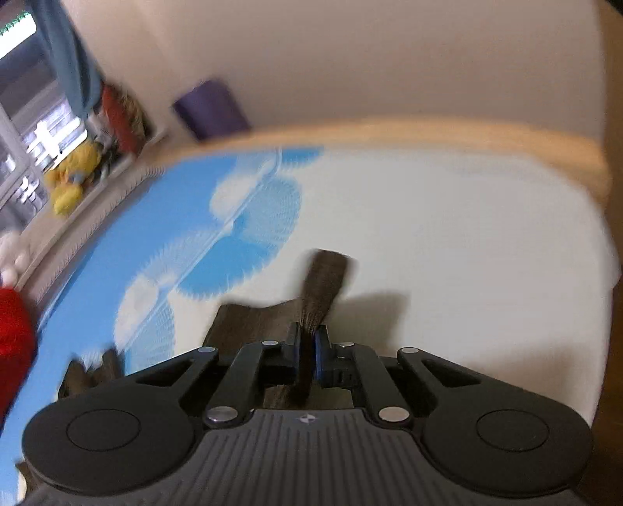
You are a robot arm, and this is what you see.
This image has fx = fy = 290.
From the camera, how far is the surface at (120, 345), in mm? about 390 mm
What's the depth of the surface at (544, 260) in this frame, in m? about 0.196 m
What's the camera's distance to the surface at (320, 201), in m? about 0.395 m
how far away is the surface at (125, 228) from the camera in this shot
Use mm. about 780 mm
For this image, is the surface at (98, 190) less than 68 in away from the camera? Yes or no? yes
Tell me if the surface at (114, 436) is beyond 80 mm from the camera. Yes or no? no
